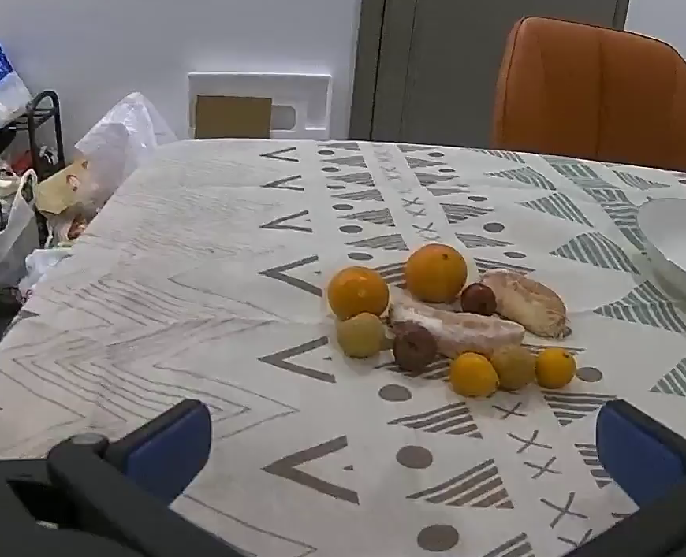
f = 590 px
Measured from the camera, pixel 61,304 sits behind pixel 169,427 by 24 centimeters.
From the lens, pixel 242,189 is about 53 centimeters away.
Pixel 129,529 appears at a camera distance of 7 centimeters.
